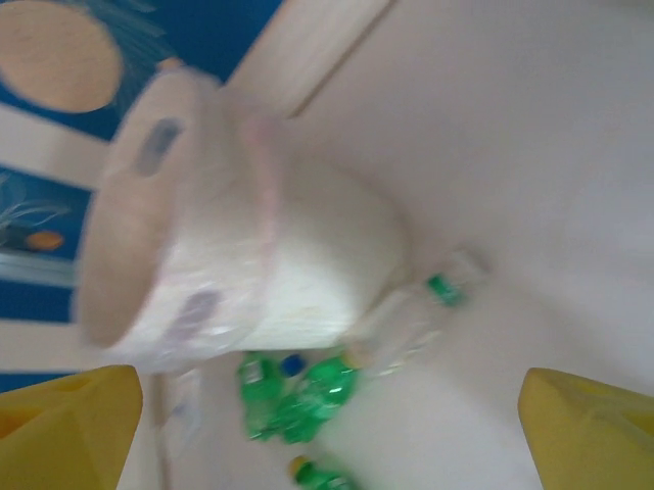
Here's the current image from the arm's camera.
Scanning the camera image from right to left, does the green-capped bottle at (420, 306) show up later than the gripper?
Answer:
no
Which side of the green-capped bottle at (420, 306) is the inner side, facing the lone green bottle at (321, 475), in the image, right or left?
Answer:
left
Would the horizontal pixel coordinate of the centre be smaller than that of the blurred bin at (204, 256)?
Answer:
no
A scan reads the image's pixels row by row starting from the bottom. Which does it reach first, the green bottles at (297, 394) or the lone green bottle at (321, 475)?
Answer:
the lone green bottle
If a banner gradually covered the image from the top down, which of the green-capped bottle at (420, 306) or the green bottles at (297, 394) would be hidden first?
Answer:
the green-capped bottle
